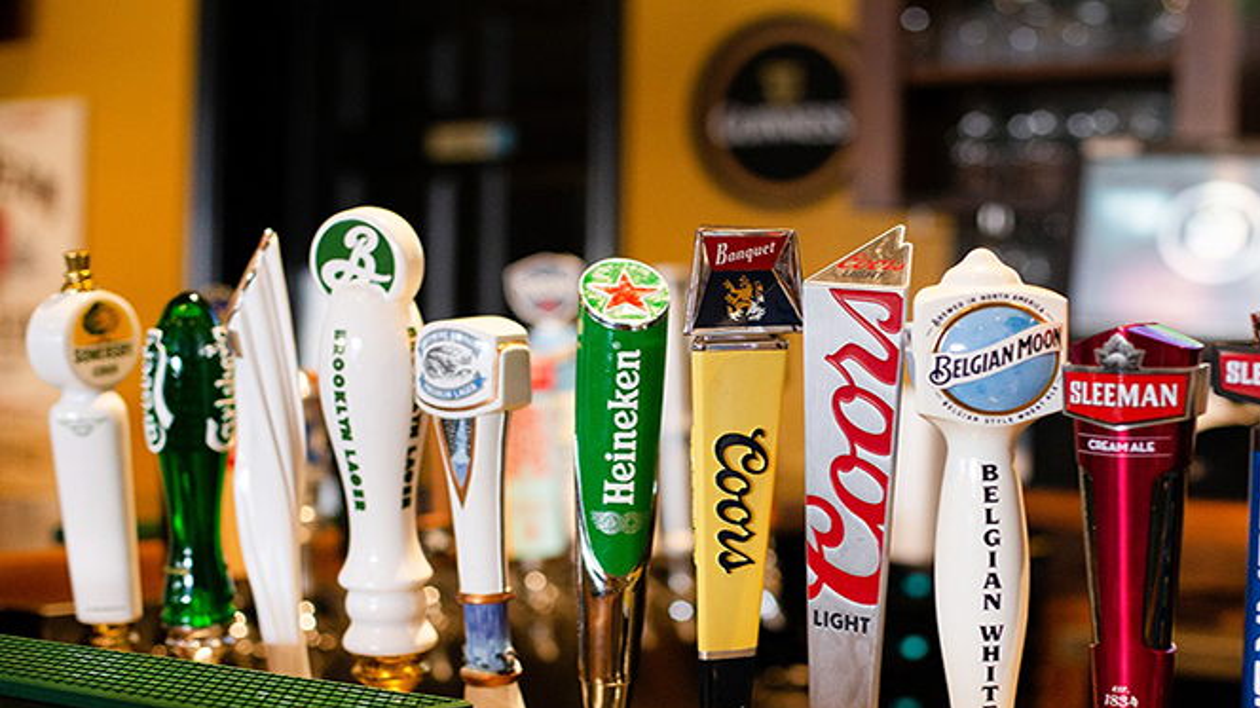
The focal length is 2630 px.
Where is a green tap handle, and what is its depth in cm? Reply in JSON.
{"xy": [617, 471], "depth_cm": 155.4}
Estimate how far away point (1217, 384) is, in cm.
138.9
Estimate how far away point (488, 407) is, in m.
1.60
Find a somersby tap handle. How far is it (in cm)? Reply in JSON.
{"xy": [92, 445], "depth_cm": 176.4}
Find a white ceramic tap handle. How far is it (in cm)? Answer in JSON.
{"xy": [980, 484], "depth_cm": 147.1}
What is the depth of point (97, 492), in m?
1.77
